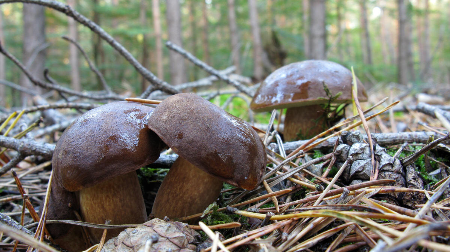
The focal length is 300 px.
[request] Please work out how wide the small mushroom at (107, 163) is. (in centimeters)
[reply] ~5.1 cm.
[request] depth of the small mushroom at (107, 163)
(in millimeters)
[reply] ~144 mm.
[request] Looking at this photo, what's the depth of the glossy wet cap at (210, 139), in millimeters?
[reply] ~143 mm.
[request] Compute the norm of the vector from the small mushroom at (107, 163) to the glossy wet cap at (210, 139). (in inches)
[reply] ~2.0 in.
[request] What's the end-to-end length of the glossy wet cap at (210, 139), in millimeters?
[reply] ~60 mm.
